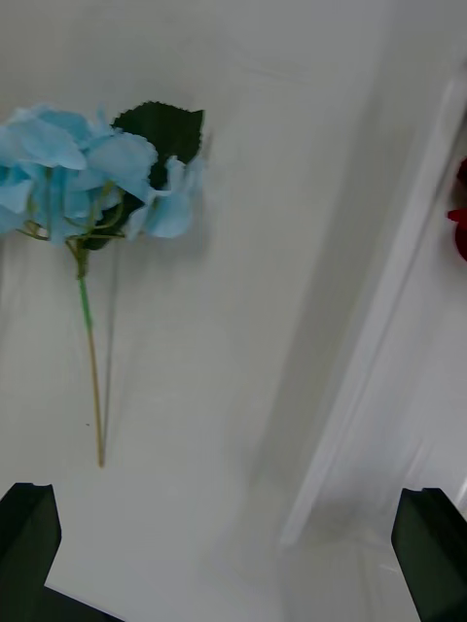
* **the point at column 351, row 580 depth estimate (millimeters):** 317
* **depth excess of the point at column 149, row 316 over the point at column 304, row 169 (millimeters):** 50
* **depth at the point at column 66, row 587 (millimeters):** 396
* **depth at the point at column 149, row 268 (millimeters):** 286
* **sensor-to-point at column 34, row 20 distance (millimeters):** 256
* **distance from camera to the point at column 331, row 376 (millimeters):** 277
